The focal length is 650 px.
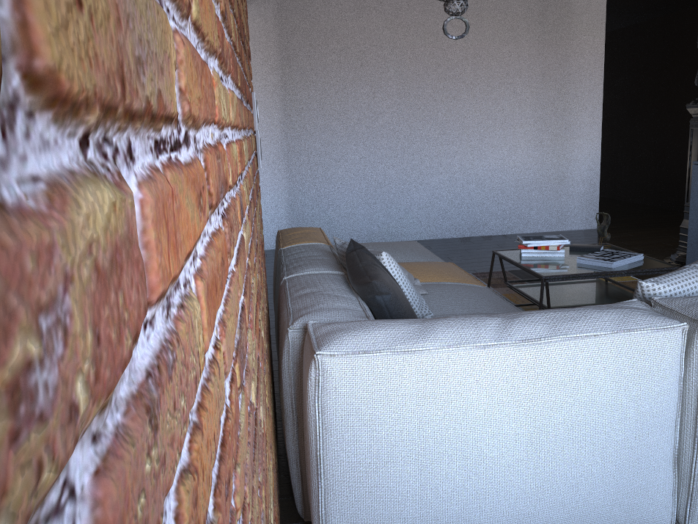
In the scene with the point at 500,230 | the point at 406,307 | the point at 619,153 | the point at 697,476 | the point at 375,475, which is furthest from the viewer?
the point at 619,153

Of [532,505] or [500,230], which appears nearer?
[532,505]

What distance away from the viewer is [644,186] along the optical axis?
8.91m

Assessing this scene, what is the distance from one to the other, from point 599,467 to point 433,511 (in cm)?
46

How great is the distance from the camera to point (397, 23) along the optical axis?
651cm

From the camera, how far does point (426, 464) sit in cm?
167

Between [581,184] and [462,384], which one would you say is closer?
[462,384]

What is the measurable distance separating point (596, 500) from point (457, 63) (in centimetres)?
560

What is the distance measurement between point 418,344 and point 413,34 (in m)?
5.50

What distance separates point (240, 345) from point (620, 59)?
9961 millimetres

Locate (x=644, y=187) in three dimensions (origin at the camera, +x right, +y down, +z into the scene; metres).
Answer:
(4.04, -1.01, 8.90)

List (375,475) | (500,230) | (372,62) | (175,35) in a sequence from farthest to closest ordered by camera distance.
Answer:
(500,230), (372,62), (375,475), (175,35)

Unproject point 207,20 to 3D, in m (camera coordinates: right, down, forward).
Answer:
(-0.12, -0.20, 0.53)

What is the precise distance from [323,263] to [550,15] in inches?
203

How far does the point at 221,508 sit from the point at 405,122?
258 inches

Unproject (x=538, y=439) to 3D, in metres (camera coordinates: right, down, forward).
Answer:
(0.49, 0.46, 1.70)

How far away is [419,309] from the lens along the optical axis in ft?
8.61

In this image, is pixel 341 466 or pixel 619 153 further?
pixel 619 153

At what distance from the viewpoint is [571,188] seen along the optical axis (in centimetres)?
707

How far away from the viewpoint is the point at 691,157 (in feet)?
17.1

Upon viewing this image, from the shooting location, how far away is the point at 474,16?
659cm

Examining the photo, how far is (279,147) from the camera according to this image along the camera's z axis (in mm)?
6607

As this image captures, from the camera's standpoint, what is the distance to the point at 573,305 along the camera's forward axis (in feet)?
11.7
